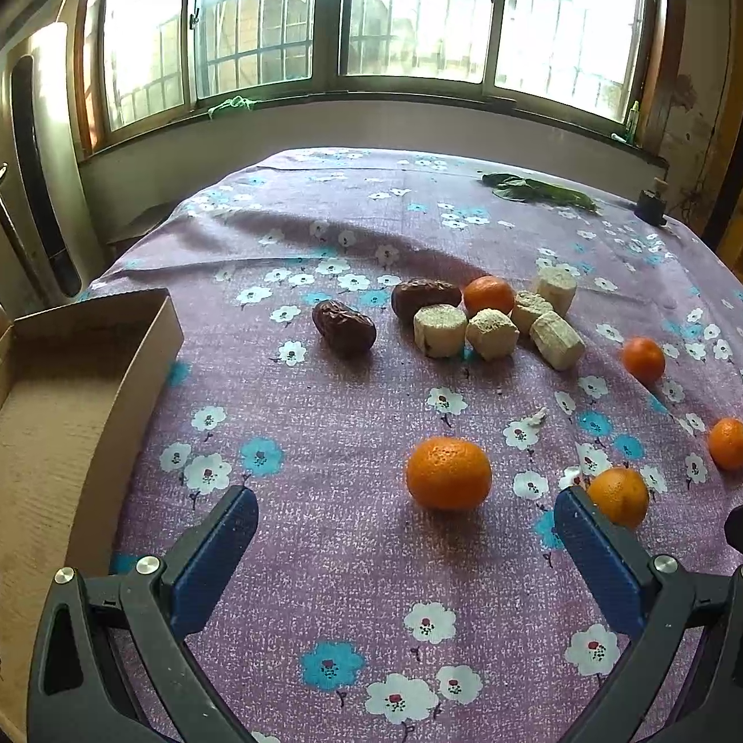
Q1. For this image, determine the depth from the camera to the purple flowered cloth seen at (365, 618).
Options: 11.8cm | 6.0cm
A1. 11.8cm

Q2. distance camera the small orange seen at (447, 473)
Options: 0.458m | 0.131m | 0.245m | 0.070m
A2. 0.131m

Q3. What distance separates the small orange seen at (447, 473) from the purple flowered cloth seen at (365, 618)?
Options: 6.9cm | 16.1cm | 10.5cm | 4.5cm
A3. 6.9cm

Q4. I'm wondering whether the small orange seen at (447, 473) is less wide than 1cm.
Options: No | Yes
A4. No

